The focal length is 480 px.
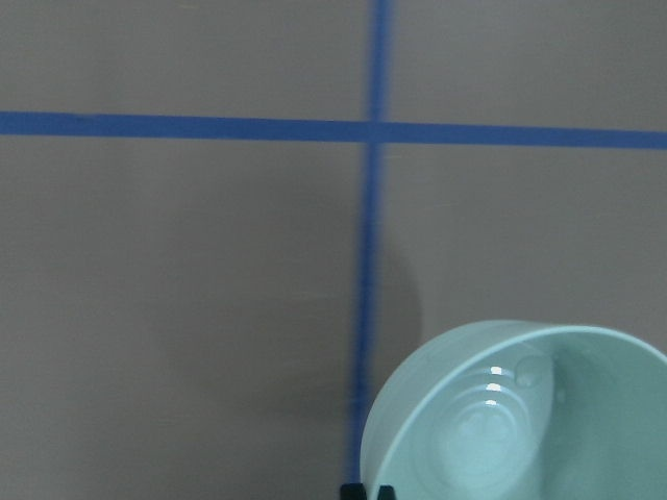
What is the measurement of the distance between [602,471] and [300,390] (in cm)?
14.0

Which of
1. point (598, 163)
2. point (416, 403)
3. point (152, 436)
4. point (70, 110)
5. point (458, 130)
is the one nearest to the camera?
point (416, 403)

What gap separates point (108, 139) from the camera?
0.219 metres

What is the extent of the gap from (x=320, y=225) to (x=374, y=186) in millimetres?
35

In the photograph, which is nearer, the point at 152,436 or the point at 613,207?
the point at 152,436

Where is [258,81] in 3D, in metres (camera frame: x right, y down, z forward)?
(-0.036, -0.082, 0.232)

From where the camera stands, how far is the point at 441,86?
0.253 meters

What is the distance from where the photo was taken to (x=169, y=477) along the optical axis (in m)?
0.240

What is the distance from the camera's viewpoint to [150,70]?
220 mm

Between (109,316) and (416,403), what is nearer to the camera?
(416,403)

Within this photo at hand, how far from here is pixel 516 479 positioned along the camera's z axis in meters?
0.216

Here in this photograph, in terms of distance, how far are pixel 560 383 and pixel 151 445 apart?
19.3cm

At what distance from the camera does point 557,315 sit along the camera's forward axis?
0.282 m

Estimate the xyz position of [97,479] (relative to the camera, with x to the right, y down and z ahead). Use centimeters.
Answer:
(-11.4, 11.0, 23.2)

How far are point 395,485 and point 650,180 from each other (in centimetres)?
23.2

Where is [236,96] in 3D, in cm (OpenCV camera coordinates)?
(-4.6, -7.4, 23.0)

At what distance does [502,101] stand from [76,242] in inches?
8.89

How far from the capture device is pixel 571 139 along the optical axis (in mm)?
273

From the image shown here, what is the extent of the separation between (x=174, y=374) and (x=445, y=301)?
0.146 metres

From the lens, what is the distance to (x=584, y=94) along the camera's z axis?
272 mm

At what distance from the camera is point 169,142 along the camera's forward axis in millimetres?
225

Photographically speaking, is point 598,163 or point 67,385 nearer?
point 67,385

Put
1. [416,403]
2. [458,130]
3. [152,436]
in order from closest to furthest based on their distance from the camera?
[416,403] → [152,436] → [458,130]
